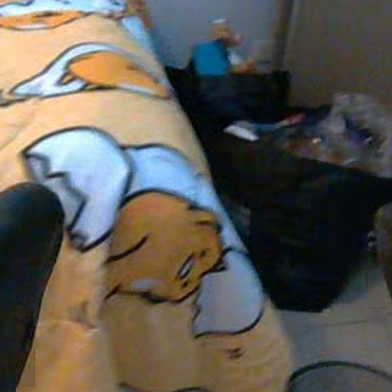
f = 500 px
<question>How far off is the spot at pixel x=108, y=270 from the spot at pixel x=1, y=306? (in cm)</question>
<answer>39.6 cm</answer>
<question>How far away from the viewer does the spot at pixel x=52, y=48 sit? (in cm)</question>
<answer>62.5 cm</answer>
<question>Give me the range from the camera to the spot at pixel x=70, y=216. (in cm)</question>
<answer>43.4 cm</answer>
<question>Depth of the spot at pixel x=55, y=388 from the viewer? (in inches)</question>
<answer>18.7 in</answer>
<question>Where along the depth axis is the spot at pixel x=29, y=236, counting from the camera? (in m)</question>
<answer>0.085 m</answer>
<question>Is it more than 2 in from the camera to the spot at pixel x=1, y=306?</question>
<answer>Yes</answer>
